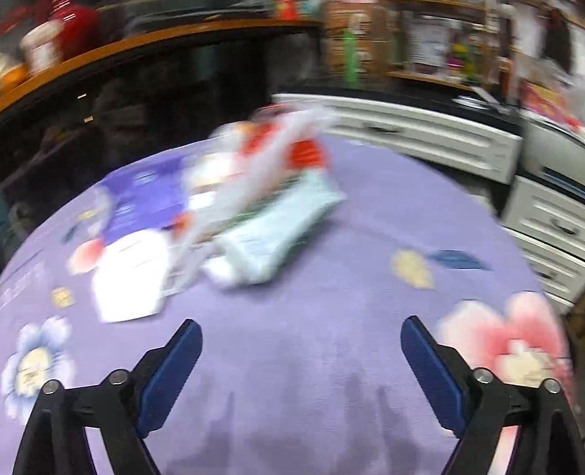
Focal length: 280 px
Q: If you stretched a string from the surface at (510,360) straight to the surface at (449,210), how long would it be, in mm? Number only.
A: 183
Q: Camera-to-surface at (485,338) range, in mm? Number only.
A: 156
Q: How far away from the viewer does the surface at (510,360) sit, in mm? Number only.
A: 137
